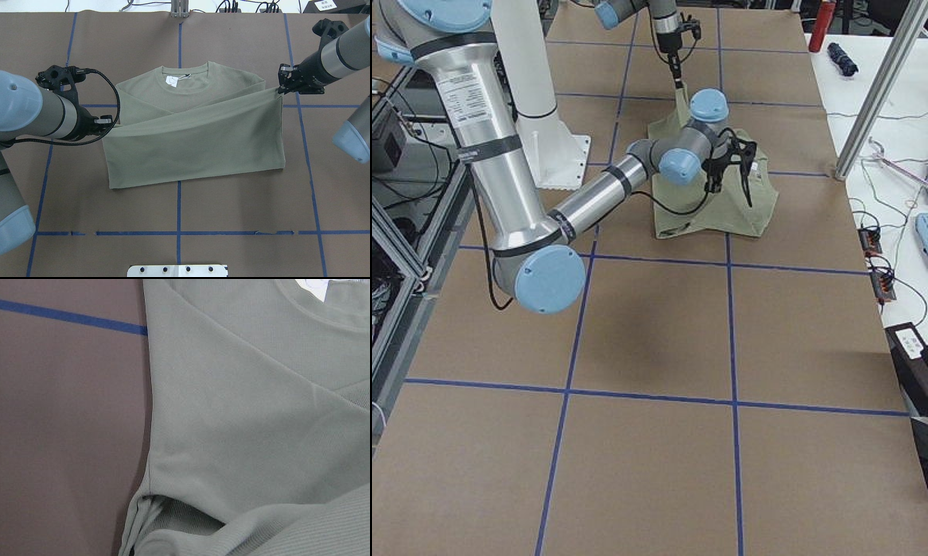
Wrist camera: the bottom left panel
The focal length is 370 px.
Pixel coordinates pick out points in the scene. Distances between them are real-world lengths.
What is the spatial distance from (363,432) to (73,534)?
12.35 inches

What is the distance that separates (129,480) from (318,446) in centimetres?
19.7

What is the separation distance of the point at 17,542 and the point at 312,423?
308 mm

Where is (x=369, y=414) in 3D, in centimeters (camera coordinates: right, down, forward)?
(19.8, -0.4, 41.1)

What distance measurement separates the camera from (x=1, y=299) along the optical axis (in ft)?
1.150

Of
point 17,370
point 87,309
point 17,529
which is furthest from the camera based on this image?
point 87,309

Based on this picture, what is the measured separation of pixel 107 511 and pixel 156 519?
0.046 metres

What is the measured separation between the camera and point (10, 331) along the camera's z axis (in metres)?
0.347

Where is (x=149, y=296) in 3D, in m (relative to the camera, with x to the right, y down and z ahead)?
(-0.037, -0.127, 0.383)

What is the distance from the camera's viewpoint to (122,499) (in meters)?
0.343

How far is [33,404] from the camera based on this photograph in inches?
13.44

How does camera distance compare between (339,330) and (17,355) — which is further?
(339,330)

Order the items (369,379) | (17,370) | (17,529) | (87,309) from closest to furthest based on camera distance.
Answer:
(17,529) → (17,370) → (87,309) → (369,379)

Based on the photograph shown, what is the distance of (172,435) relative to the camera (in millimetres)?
362

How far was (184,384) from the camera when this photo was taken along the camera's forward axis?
0.369 meters

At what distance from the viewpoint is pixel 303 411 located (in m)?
0.395

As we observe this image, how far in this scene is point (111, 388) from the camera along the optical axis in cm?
35.9

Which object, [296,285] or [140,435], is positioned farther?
[296,285]

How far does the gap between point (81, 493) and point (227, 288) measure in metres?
0.259

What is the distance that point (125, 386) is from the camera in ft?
1.186

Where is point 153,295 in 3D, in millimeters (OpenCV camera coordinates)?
(-33, -128, 384)

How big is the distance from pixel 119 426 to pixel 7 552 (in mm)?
148

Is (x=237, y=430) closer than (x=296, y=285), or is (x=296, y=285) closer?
(x=237, y=430)
